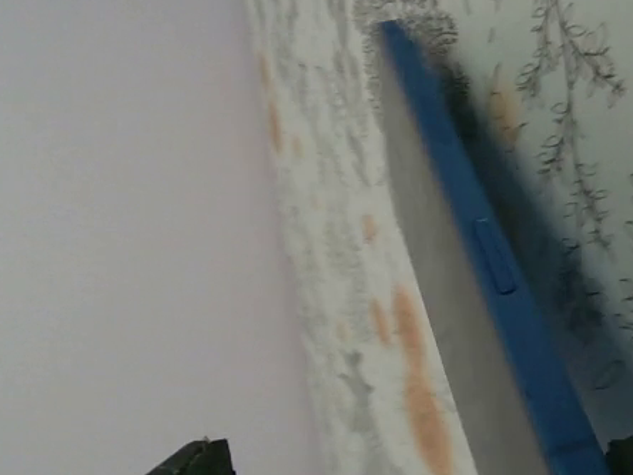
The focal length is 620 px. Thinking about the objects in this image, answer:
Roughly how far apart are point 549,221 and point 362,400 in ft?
0.772

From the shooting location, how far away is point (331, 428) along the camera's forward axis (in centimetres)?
46.1

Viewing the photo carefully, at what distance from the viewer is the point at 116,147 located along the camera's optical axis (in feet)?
1.522

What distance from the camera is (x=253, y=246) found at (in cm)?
49.6

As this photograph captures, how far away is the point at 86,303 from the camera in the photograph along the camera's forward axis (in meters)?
0.471

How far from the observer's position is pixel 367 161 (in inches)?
10.20

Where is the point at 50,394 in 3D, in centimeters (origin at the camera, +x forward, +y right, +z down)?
(47.2, -18.9, 11.3)

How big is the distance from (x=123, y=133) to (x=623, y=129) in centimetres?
40.9

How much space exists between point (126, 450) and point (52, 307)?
122mm

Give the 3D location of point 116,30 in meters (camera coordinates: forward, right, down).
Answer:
(0.456, -0.137, -0.144)

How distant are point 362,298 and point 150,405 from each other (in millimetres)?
255

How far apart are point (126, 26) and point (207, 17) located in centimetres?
5.6

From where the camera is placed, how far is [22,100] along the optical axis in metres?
0.447

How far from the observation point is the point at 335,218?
32.8 centimetres

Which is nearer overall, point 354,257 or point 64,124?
point 354,257

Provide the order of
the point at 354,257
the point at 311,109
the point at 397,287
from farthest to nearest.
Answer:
the point at 311,109 > the point at 354,257 > the point at 397,287

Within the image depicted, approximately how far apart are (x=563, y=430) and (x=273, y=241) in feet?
1.383

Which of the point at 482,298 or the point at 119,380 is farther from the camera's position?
the point at 119,380

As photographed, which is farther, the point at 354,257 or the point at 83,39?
the point at 83,39

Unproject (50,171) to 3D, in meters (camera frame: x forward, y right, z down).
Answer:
(0.456, -0.181, -0.045)

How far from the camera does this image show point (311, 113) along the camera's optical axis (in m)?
0.336

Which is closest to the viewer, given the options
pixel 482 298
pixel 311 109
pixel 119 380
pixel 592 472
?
pixel 592 472

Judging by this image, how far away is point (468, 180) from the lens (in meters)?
0.122
